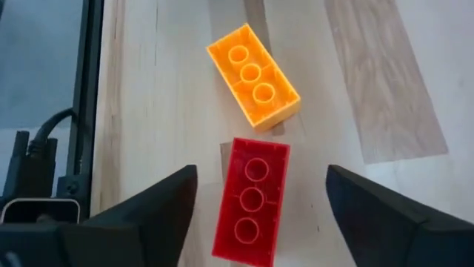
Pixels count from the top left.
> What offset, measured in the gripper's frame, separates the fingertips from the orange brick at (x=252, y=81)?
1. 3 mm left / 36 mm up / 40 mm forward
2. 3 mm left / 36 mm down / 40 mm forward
1
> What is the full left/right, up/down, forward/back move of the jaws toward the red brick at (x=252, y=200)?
4 mm left / 19 mm down / 8 mm forward
